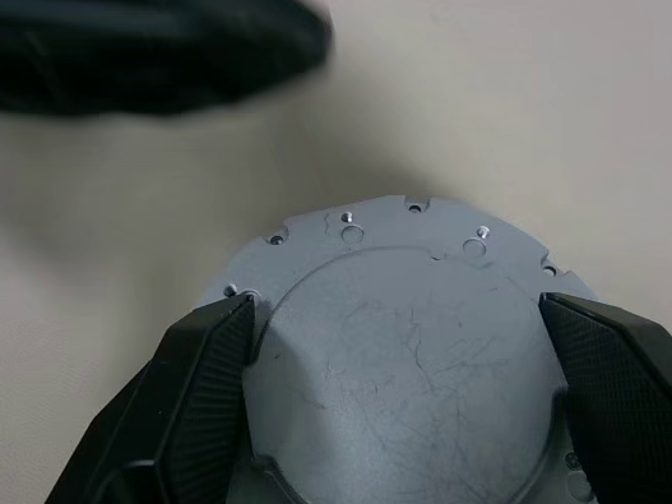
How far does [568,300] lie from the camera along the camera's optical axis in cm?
8.9

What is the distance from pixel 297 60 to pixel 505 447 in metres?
0.075

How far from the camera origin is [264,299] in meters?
0.099

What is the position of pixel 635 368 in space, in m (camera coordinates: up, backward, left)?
(-0.016, -0.068, -0.041)

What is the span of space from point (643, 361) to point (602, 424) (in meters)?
0.014

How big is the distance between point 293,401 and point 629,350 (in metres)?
0.052

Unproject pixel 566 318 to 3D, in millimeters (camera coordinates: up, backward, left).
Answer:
(-11, -87, -40)

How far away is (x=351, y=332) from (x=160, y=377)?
0.121ft

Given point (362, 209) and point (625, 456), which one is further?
point (362, 209)

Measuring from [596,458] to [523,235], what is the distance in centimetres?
4.7

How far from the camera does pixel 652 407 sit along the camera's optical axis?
6.4cm

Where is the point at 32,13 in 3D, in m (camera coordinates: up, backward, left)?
(0.035, -0.073, 0.044)

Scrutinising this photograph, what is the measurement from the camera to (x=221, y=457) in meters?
0.074

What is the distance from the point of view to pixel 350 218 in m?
0.108

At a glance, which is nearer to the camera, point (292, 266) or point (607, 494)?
point (607, 494)

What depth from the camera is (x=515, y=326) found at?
92 mm

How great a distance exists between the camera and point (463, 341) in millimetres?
91

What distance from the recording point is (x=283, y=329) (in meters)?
0.093

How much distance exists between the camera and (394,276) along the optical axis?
98mm

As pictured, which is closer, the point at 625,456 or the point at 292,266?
the point at 625,456

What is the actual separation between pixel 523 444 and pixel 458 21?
0.158 m
